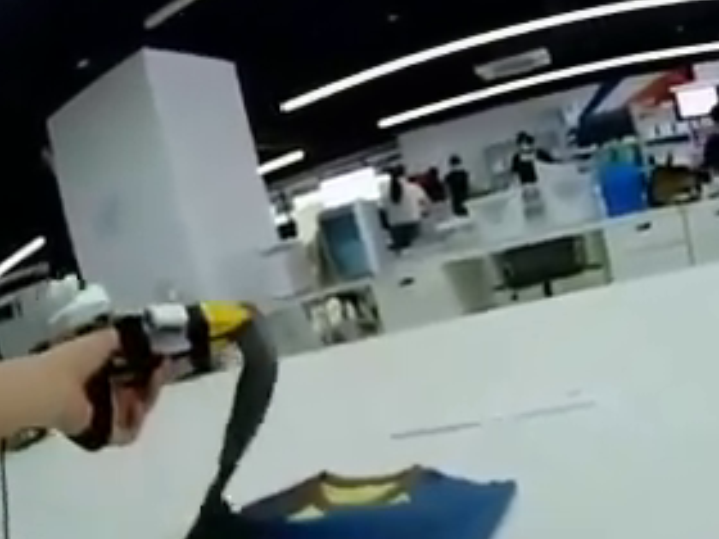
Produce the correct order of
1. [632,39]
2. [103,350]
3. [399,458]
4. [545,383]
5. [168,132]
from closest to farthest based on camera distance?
[103,350] → [399,458] → [545,383] → [168,132] → [632,39]

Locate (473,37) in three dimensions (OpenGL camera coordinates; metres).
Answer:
(1.025, 2.347, -5.009)

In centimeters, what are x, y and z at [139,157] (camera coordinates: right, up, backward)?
(-139.3, 71.8, -318.1)

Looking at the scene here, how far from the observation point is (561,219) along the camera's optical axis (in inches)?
100.41

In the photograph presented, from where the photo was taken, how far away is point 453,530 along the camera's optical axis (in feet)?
1.470

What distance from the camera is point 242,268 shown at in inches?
139.14

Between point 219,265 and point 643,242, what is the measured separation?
2.417 metres

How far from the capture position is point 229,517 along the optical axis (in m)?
0.594

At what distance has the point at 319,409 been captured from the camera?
0.954 m

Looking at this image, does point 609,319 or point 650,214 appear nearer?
point 609,319

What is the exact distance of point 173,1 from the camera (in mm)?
2928

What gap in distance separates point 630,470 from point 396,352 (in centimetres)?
73.2

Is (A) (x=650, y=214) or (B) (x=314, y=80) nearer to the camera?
(A) (x=650, y=214)

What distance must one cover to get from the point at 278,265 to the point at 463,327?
6.514 feet

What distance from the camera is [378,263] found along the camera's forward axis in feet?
9.029

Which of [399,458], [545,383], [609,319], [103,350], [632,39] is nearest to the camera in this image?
[103,350]

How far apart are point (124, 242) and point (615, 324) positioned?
10.350ft

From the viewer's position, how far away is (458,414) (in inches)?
28.85

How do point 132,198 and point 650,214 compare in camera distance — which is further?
point 132,198

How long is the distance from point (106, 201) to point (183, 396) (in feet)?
7.751

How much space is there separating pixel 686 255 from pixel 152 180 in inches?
117.52

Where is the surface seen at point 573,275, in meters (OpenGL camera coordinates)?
(1.409, -0.024, -3.409)

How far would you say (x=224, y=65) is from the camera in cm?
384.4
